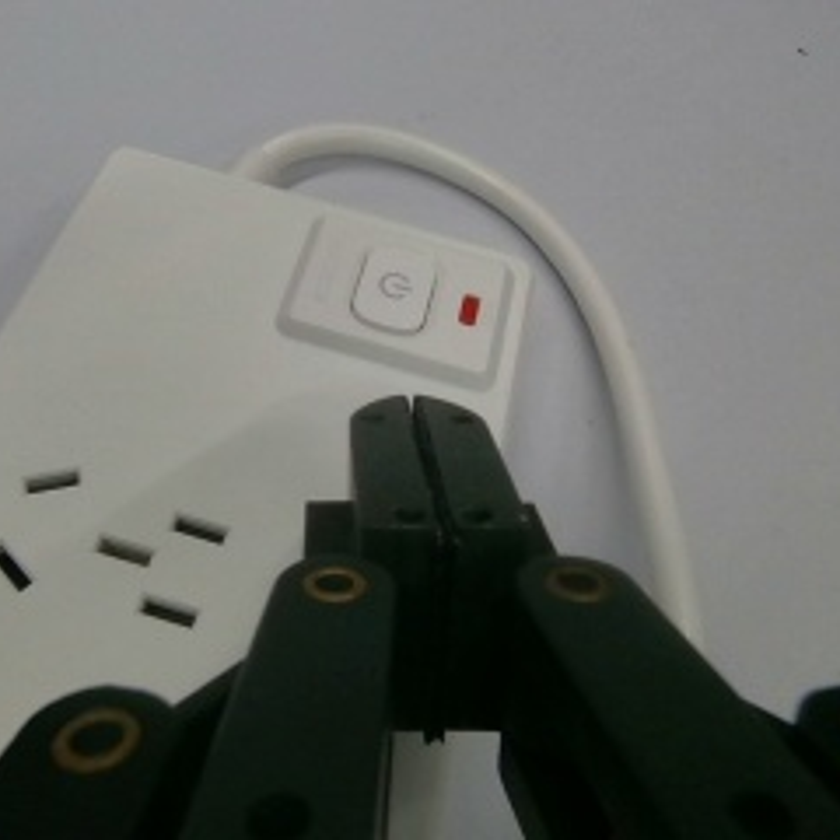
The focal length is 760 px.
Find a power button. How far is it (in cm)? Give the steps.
Position in the image: (393, 292)
Opposite edges: (357, 280), (428, 298)
Size in pixels = √((428 - 357)² + (298 - 280)²) = 73 px
Actual size ≈ 1.3 cm
Distance from the camera = focal length · actual size / size in pixels = 760 · 1.3 / 73 = 13.5 cm
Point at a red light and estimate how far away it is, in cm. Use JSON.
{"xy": [470, 313], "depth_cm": 13.5}
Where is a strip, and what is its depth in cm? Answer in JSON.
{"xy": [117, 456], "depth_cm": 11.6}
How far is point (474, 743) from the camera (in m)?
0.105
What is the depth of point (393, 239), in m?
0.142
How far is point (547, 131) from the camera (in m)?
0.199
